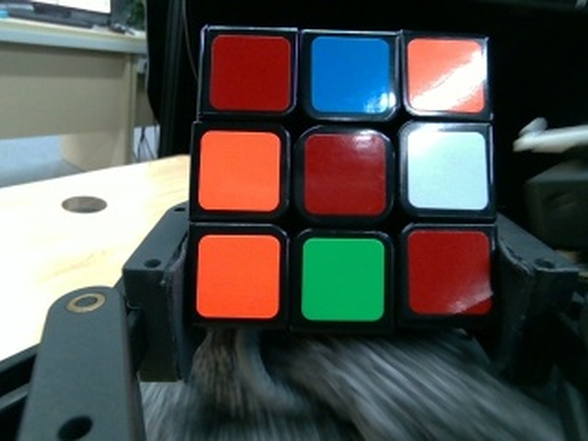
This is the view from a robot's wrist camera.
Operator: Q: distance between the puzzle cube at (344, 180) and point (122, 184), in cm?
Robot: Close to 51.6 centimeters.
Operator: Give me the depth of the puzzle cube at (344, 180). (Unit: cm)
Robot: Around 8.3 centimeters.
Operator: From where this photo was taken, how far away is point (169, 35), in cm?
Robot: About 140.5 centimeters.
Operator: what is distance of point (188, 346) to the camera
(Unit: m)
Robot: 0.083 meters from the camera.
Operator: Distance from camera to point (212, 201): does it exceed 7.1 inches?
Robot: No.
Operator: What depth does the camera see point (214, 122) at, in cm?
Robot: Its depth is about 8.4 centimeters.
